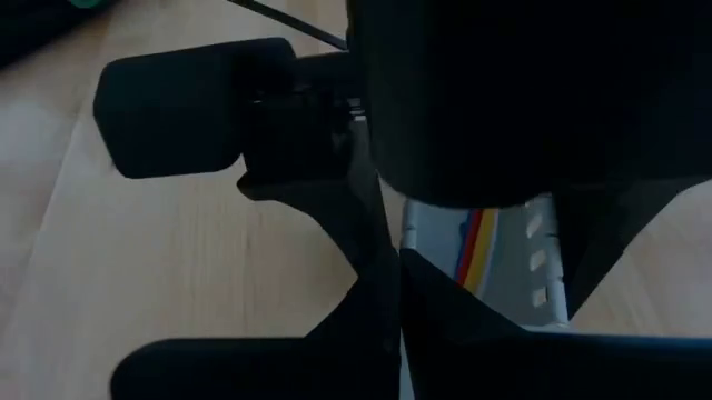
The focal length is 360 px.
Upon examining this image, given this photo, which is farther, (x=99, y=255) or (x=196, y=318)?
(x=99, y=255)

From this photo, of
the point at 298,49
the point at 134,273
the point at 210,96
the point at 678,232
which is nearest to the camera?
the point at 210,96

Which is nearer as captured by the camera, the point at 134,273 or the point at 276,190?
the point at 276,190

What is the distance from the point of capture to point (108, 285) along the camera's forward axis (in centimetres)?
19.0

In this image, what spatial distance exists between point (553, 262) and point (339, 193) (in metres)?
0.082

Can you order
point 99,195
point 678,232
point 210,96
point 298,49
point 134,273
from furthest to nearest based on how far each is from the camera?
point 298,49 → point 99,195 → point 134,273 → point 678,232 → point 210,96

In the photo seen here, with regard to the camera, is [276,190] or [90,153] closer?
[276,190]

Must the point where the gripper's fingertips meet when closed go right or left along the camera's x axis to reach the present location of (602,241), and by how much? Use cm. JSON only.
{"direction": "right", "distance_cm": 6.3}

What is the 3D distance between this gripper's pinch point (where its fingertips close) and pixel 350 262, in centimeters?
2.3

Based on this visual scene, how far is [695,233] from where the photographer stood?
0.155 m

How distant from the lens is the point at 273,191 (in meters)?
0.099

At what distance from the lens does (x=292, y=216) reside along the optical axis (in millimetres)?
191

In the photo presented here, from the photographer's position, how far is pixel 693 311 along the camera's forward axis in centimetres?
14.3

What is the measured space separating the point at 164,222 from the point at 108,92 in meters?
0.130

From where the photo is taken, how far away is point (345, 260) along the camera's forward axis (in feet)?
0.574

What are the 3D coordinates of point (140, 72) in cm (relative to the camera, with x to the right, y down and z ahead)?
(-5.4, -3.2, 8.8)

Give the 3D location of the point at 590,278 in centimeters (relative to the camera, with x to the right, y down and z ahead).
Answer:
(7.6, 2.5, 11.9)

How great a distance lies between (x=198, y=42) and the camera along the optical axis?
0.881 feet

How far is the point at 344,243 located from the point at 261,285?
7.5 centimetres

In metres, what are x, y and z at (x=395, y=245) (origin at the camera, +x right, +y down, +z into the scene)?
(0.017, 0.021, 0.177)

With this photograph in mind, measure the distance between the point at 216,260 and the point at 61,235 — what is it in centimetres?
10.4

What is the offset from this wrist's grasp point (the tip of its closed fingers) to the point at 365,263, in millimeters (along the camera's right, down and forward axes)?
(-9, 3, 16)

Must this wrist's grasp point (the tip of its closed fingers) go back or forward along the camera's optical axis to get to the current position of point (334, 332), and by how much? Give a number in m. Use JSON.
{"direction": "back", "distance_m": 0.051}

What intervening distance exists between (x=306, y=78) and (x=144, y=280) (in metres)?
0.151

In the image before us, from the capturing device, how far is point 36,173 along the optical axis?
23.5 centimetres

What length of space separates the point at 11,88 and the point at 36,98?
0.032 meters

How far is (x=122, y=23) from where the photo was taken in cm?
29.7
